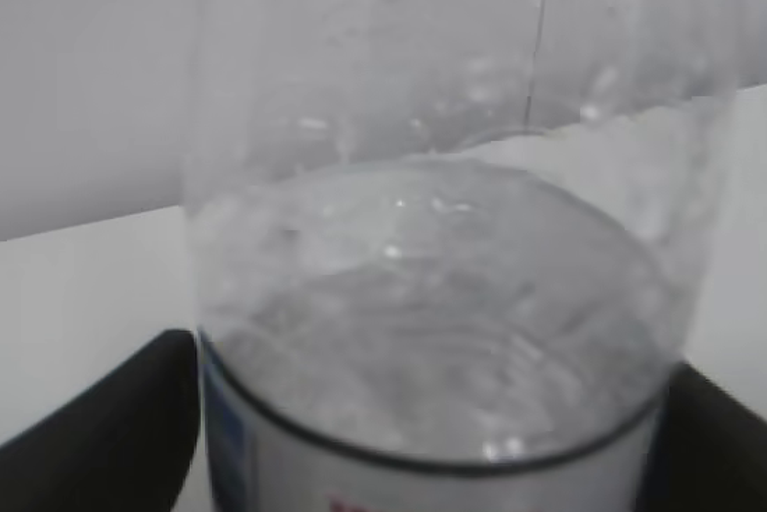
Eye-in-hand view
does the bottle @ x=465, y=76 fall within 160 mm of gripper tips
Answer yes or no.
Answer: no
